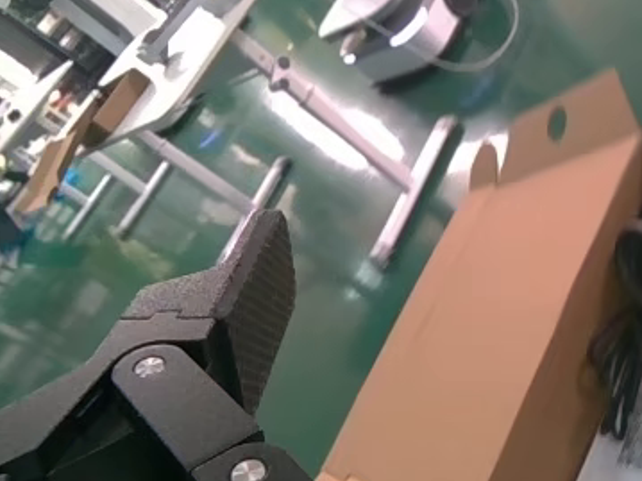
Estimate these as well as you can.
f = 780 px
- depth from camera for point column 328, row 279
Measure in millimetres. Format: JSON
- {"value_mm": 2262}
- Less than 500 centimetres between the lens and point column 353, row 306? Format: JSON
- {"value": true}
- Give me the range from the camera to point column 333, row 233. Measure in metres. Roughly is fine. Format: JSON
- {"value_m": 2.40}
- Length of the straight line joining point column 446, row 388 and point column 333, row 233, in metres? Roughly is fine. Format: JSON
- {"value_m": 1.93}
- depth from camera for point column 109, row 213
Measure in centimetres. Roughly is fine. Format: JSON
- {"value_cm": 463}
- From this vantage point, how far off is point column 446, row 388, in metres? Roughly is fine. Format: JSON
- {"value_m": 0.47}
